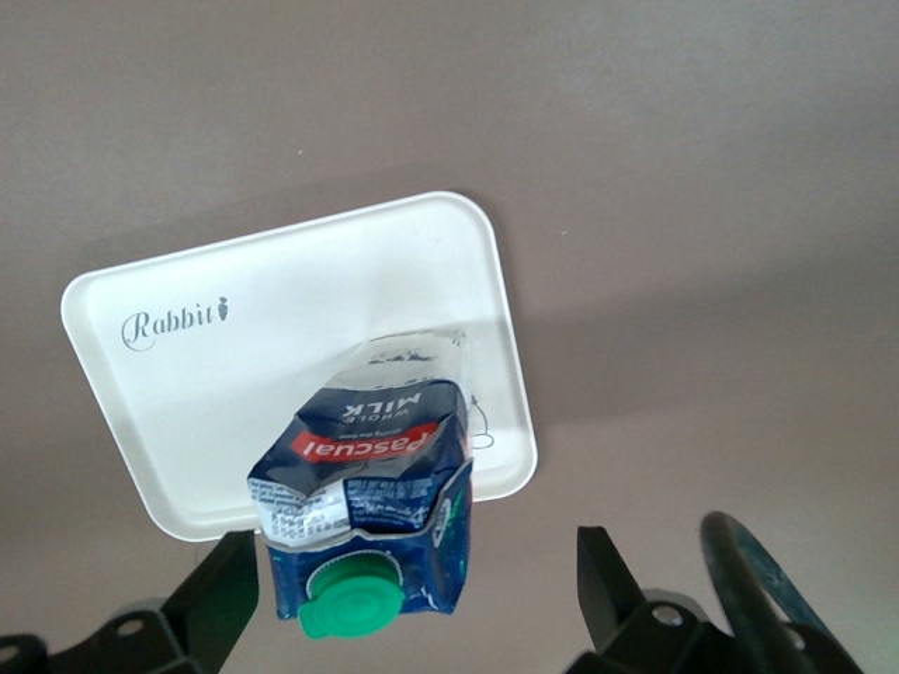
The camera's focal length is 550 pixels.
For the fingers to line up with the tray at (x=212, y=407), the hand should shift sixteen centimetres to the left.
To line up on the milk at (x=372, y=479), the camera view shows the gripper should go up.
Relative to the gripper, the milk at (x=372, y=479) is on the left.
